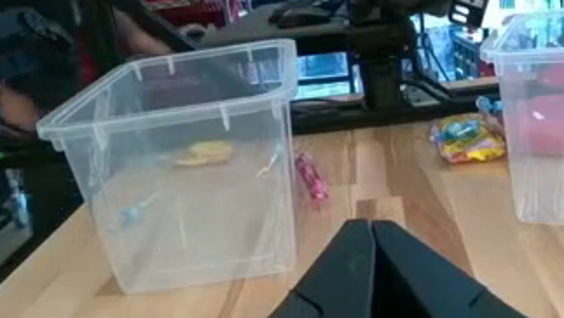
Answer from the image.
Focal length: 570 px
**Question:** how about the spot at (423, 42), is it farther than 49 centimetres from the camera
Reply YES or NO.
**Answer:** YES

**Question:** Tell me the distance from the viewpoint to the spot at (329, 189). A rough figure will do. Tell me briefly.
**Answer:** Close to 59 centimetres.

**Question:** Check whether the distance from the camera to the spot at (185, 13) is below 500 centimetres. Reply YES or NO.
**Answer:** YES

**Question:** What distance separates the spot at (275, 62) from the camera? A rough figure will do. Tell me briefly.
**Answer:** Close to 53 centimetres.

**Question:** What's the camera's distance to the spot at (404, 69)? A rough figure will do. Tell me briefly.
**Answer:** 76 centimetres.

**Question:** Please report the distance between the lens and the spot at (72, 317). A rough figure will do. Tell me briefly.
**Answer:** Looks like 45 centimetres.

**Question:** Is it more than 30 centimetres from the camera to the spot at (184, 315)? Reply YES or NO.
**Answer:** YES

